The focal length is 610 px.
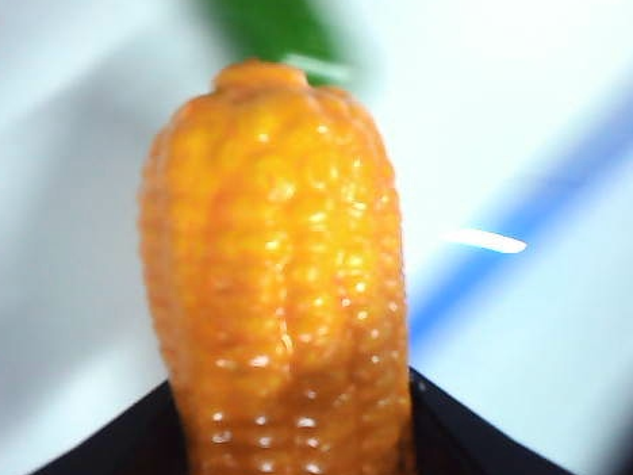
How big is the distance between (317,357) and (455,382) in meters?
0.156

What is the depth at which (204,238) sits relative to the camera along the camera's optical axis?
9.2 centimetres

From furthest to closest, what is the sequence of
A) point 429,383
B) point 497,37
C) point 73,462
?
point 497,37
point 429,383
point 73,462

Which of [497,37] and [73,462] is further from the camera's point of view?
[497,37]

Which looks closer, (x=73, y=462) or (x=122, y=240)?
(x=73, y=462)

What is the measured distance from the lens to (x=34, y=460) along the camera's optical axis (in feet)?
0.597

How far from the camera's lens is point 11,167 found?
0.169 m

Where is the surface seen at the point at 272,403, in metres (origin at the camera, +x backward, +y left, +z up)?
(-0.094, 0.007, -0.026)

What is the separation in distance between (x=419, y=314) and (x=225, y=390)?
141mm

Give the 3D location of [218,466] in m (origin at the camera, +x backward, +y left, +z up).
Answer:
(-0.098, 0.016, -0.037)

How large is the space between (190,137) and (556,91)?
17.5cm

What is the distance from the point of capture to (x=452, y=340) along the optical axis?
232 mm

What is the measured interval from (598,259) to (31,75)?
8.45 inches

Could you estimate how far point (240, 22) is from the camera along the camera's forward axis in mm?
183

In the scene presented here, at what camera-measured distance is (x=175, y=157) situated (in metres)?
0.094

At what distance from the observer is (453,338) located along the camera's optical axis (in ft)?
0.762

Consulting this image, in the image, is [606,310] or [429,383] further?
[606,310]

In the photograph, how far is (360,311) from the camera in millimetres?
97

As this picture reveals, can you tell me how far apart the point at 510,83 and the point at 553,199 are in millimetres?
49

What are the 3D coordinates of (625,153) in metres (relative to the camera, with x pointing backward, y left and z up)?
(-0.247, -0.121, 0.033)

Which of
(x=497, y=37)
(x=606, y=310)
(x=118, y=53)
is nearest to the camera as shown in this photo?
(x=118, y=53)

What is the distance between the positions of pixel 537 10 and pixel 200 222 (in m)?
0.174

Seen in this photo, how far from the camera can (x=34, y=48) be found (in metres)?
0.166
